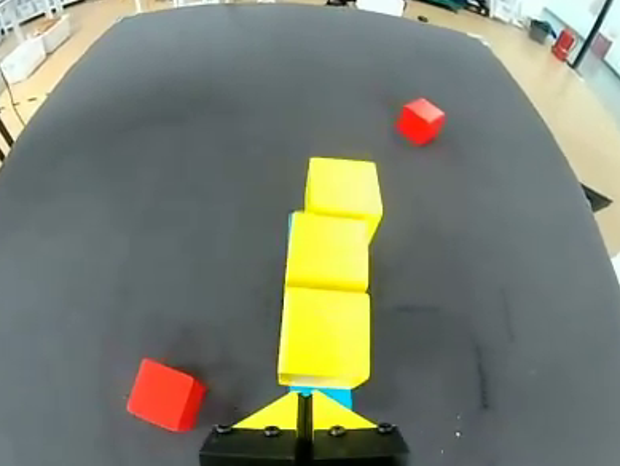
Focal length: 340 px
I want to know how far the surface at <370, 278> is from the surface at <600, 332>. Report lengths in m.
~0.215m.

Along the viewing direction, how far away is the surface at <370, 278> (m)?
~0.214m.

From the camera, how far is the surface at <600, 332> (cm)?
~19.9cm.

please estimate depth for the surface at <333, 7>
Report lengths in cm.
~48.6cm.

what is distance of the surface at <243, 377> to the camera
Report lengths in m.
~0.174m.

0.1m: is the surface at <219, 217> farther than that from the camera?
Yes.

